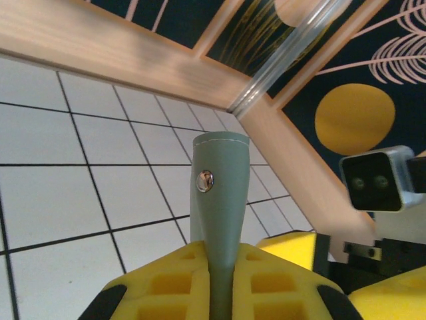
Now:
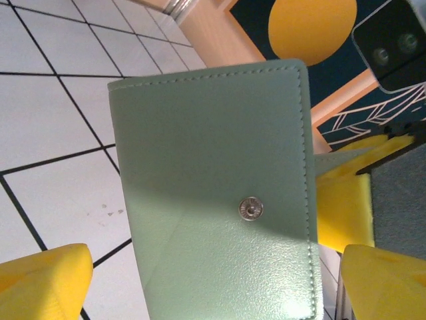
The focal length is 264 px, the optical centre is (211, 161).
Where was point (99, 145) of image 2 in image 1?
[172, 217]
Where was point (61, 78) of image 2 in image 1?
[152, 167]
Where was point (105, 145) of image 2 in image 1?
[176, 216]
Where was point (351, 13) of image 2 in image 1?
[390, 112]
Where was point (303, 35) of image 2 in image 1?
[347, 129]
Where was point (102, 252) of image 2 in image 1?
hidden
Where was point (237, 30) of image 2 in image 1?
[288, 124]
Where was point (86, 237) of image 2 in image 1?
hidden
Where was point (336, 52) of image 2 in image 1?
[379, 143]
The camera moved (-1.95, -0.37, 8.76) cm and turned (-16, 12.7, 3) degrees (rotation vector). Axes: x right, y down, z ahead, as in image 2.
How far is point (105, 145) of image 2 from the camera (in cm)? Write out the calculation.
Match in image 1: (176, 216)
Lens distortion: small
Without the rotation = (176, 216) rotated by (16, -12.7, -3) degrees = (116, 146)
Parallax in x = 116 - 105 = 11 px
Pixels from centre = 116 - 211 = -95 px
Depth = (focal length * move right - pixels from centre * move ahead) / parallax = (264 * (-1.95) - (-95) * 8.76) / 11 = (-514.8 - (-832.2)) / 11 = 317.4 / 11 = 28.9 cm
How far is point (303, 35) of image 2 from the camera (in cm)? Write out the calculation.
Match in image 1: (347, 129)
Lens distortion: small
Without the rotation = (347, 129) rotated by (16, -12.7, -3) degrees = (283, 50)
Parallax in x = 283 - 303 = -20 px
Pixels from centre = 283 - 211 = 72 px
Depth = (focal length * move right - pixels from centre * move ahead) / parallax = (264 * (-1.95) - 72 * 8.76) / (-20) = (-514.8 - 630.72) / (-20) = -1145.52 / (-20) = 57.3 cm
